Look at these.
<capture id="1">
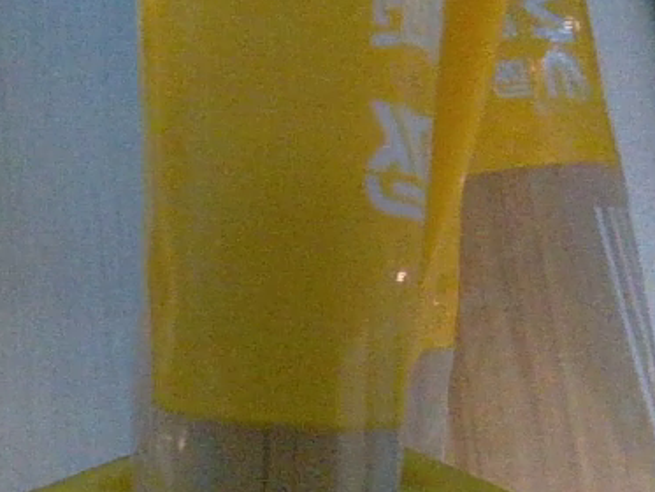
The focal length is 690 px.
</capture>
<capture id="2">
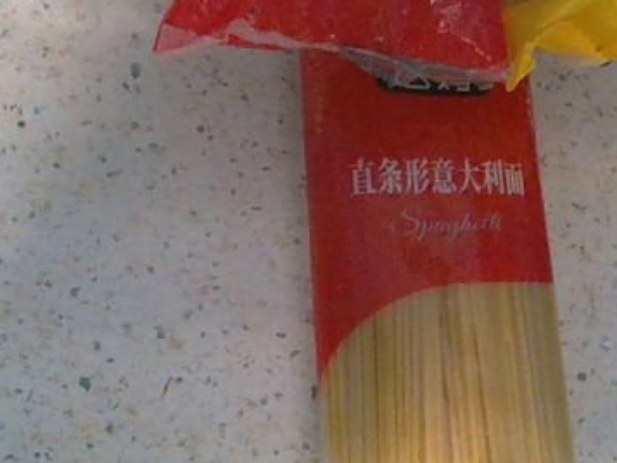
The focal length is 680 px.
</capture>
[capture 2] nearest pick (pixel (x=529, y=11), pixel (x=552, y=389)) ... Pixel (x=529, y=11)
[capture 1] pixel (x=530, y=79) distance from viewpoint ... 6.2 in
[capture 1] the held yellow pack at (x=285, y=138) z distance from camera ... 2.1 in
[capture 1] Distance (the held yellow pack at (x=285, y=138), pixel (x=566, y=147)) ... 4.8 in
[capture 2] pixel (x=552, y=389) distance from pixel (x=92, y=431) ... 5.8 in
